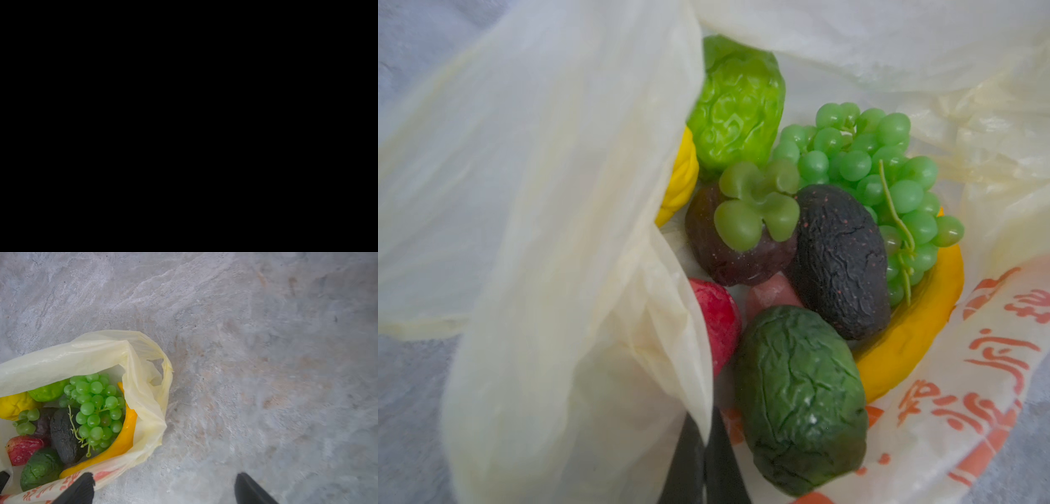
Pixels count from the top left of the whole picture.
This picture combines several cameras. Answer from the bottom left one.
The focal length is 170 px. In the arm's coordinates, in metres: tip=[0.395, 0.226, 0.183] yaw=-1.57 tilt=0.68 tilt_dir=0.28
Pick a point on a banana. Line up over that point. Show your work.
Banana: pixel (120, 442)
Spot straight below the gripper: (192, 444)
Gap right in the picture ≈ -0.103 m
Gap up in the picture ≈ 0.003 m
Picture right, in the arm's axes = (cos(yaw), sin(yaw)) = (cos(-1.57), sin(-1.57)) = (0.001, -1.000)
Picture up, in the arm's axes = (-sin(yaw), cos(yaw)) = (1.000, 0.001)
Move = gap right · picture right + gap up · picture up = -0.103 · (0.001, -1.000) + 0.003 · (1.000, 0.001) = (0.003, 0.103) m
Goal = tip + move = (0.395, 0.226) + (0.003, 0.103) = (0.398, 0.329) m
Length of the move = √(0.003² + 0.103²) = 0.103 m
Already lined up (within 0.02 m)? 0.103 ≥ 0.02, so no
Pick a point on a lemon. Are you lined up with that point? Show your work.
Lemon: pixel (10, 405)
Spot straight below the gripper: (192, 444)
Gap right in the picture ≈ -0.287 m
Gap up in the picture ≈ 0.054 m
Picture right, in the arm's axes = (cos(yaw), sin(yaw)) = (cos(-1.57), sin(-1.57)) = (0.001, -1.000)
Picture up, in the arm's axes = (-sin(yaw), cos(yaw)) = (1.000, 0.001)
Move = gap right · picture right + gap up · picture up = -0.287 · (0.001, -1.000) + 0.054 · (1.000, 0.001) = (0.054, 0.287) m
Goal = tip + move = (0.395, 0.226) + (0.054, 0.287) = (0.449, 0.513) m
Length of the move = √(0.054² + 0.287²) = 0.292 m
Lined up (within 0.02 m)? 0.292 ≥ 0.02, so no
